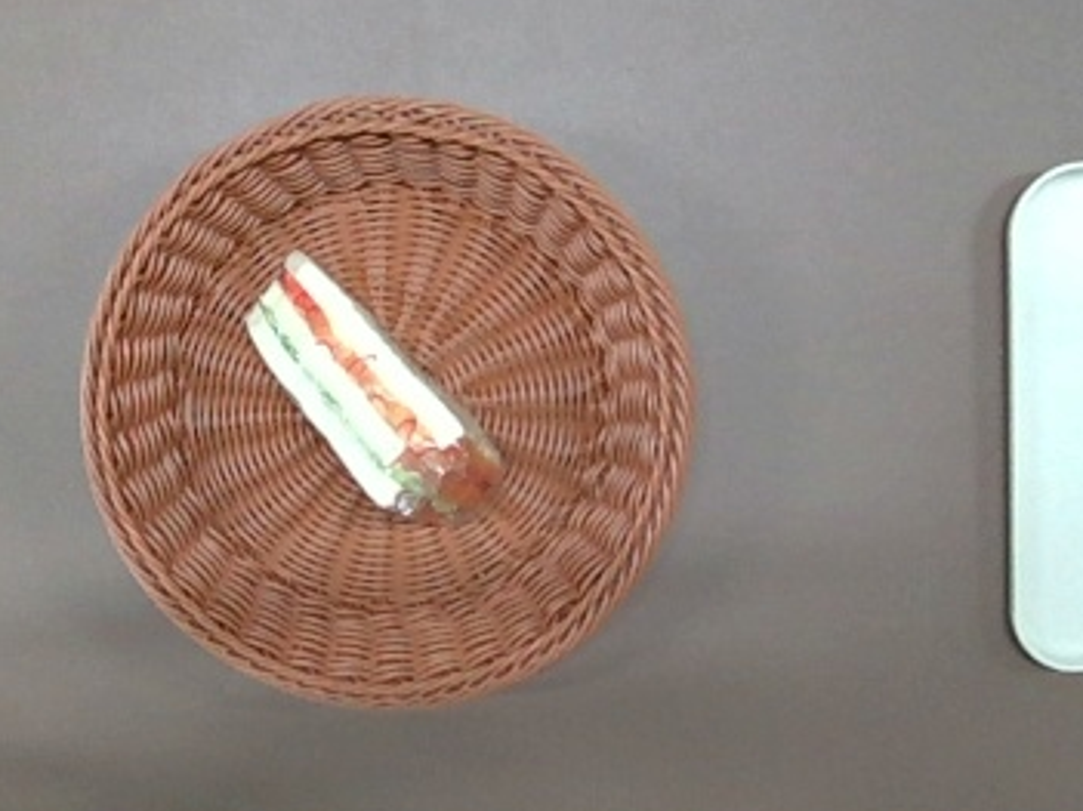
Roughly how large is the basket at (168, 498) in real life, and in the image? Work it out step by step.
True span ≈ 29.3 cm
Opposite edges: (81, 403), (692, 403)
Span in pixels = 692 - 81 = 611 px
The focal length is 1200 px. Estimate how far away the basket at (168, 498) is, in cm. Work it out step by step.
Depth = focal length · true span / span in pixels = 1200 · 29.3 / 611 = 57.5 cm
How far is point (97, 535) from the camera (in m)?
0.641
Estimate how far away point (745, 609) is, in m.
0.643
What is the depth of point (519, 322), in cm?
60.8
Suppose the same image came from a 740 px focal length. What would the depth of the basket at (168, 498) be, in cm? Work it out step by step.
Depth = focal length · true span / span in pixels = 740 · 29.3 / 611 = 35.5 cm
